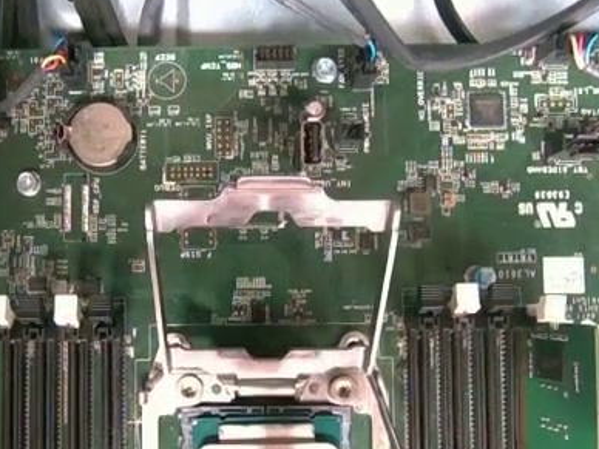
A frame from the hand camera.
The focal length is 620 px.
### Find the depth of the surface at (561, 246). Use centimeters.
20.2

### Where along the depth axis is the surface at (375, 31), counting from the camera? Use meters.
0.172

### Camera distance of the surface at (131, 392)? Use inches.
7.2

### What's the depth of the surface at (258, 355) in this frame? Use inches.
7.4

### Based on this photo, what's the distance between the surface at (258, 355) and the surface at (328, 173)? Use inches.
2.4

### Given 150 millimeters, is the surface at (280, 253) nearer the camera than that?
No

